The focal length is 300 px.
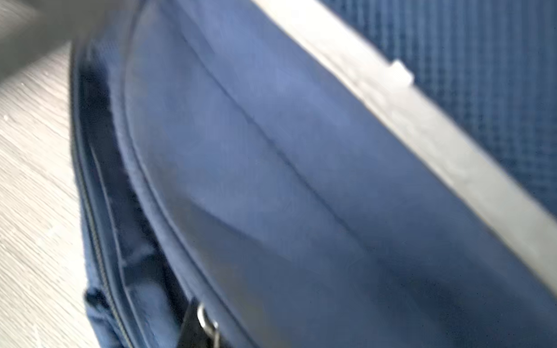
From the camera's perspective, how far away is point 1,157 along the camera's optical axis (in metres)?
0.179

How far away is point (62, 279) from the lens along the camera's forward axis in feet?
0.620

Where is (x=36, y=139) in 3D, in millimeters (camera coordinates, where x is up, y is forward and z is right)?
(20, 172, -162)

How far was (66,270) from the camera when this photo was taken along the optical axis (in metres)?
0.187

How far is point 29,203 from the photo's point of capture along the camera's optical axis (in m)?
0.182

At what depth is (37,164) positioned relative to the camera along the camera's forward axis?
6.92 inches

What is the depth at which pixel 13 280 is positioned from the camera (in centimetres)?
19.6

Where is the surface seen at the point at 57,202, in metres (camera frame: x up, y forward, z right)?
(-0.019, 0.179, -0.147)

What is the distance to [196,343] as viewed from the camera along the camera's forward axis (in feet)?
0.248

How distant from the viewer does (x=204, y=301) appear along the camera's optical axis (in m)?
0.090

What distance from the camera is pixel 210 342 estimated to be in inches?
3.01
